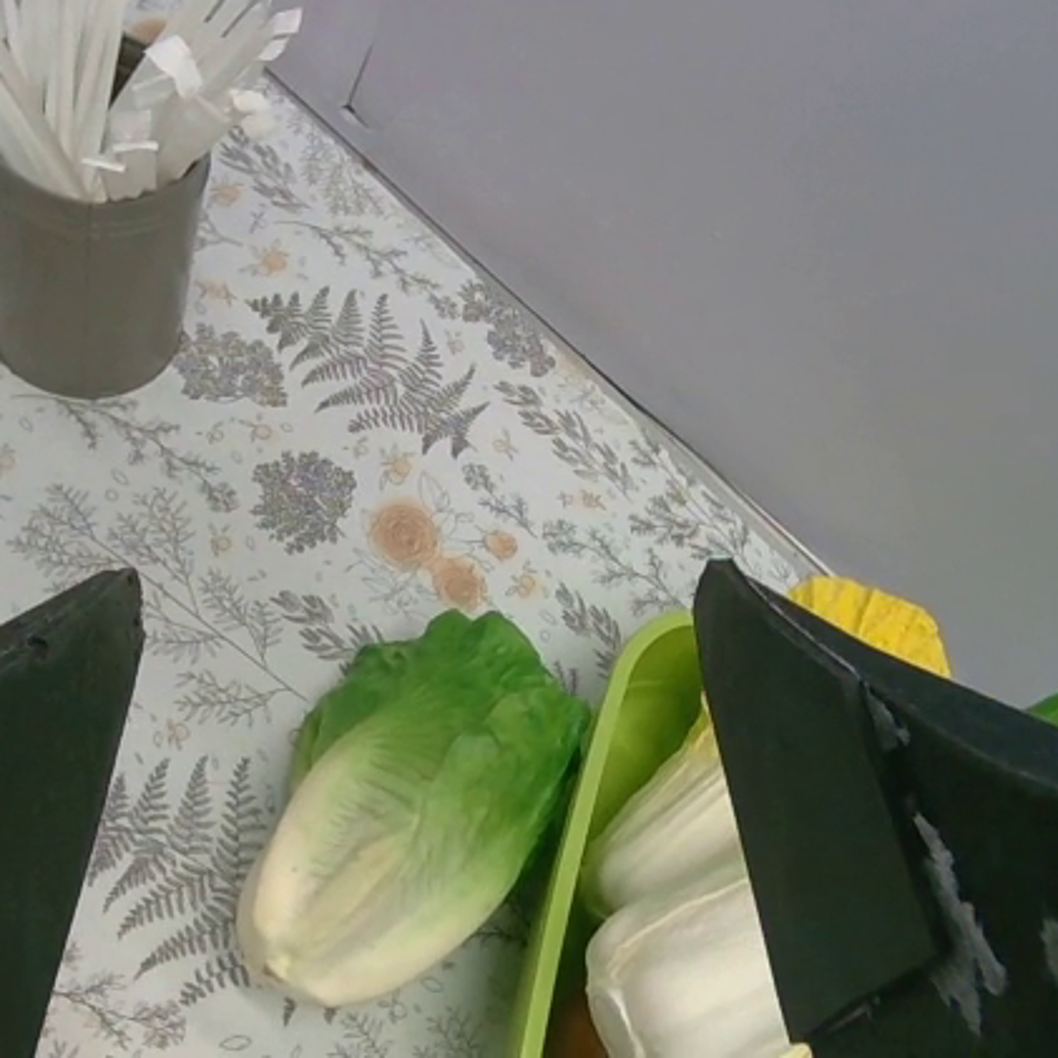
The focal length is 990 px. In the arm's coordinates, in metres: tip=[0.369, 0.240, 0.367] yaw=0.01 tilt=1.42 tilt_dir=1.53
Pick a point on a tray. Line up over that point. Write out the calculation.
Tray: at (647, 717)
Where the gripper would land: (190, 898)
Offset right in the picture ≈ 0.233 m
Offset up in the picture ≈ 0.101 m
Picture right, in the arm's axes = (cos(yaw), sin(yaw)) = (cos(0.01), sin(0.01)) = (1.000, 0.010)
Picture up, in the arm's axes = (-sin(yaw), cos(yaw)) = (-0.010, 1.000)
Move = offset right × picture right + offset up × picture up = 0.233 × (1.000, 0.010) + 0.101 × (-0.010, 1.000) = (0.232, 0.103) m
New position = tip + move = (0.369, 0.240) + (0.232, 0.103) = (0.601, 0.343) m
Distance to move = √(0.232² + 0.103²) = 0.254 m
Lined up to begin with (within 0.02 m)? 0.254 ≥ 0.02, so no
